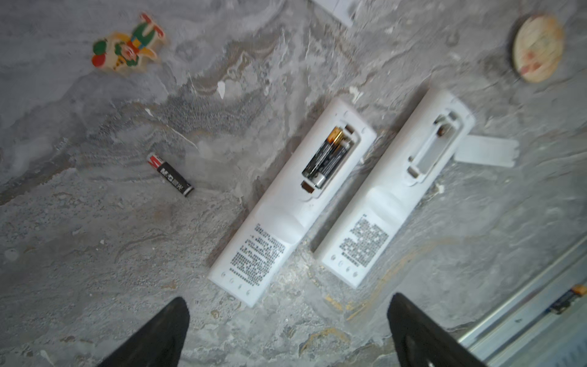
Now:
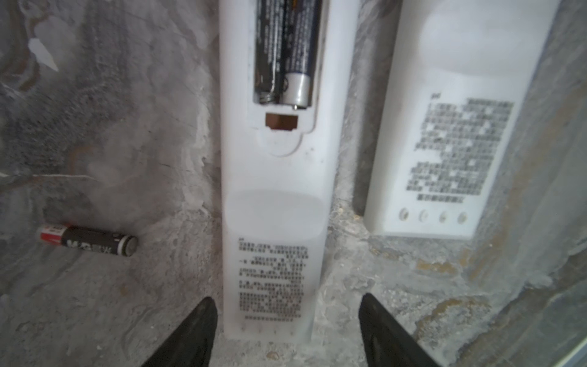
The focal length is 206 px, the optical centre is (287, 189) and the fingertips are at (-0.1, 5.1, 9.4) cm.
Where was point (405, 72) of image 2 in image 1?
[358, 200]
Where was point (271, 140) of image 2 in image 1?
[299, 191]
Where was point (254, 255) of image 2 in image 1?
[259, 236]
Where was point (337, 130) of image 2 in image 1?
[325, 204]
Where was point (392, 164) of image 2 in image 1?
[338, 232]
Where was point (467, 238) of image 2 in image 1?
[354, 287]
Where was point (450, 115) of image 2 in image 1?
[367, 226]
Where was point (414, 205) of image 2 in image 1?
[339, 256]
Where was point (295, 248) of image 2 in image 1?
[280, 244]
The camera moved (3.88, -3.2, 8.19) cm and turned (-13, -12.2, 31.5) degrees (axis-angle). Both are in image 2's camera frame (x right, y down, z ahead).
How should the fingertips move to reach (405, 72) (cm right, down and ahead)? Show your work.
Match in image 1: (358, 200)
Lens distortion: small, but non-square pixels can throw off triangulation
Depth by eye ≈ 7.5 cm
Right of the camera ≈ 4.3 cm
Down from the camera ≈ -4.0 cm
From the fingertips = (right, down, depth) − fingertips = (4.3, -4.0, 7.5) − (-0.1, 5.1, 9.4) = (4.4, -9.1, -1.9) cm
If I closed now, would that point be between the fingertips? no
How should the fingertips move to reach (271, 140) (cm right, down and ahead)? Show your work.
Match in image 1: (299, 191)
Lens distortion: small
Corrected for the turn = (299, 191) rotated by (13, 12.2, -31.5) degrees = (329, 126)
Disparity in x = 329 − 271 = 58 px
Pixels from centre = 329 − 287 = 42 px
Depth = (focal length × move right − pixels from centre × move ahead) ÷ disparity = (206 × 3.88 − 42 × 8.19) ÷ 58 = (799.28 − 343.98) ÷ 58 = 455.3 ÷ 58 = 7.9 cm
Right of the camera ≈ -0.6 cm
Down from the camera ≈ -1.7 cm
From the fingertips = (right, down, depth) − fingertips = (-0.6, -1.7, 7.9) − (-0.1, 5.1, 9.4) = (-0.5, -6.8, -1.5) cm
If I closed now, would that point be between the fingertips? no
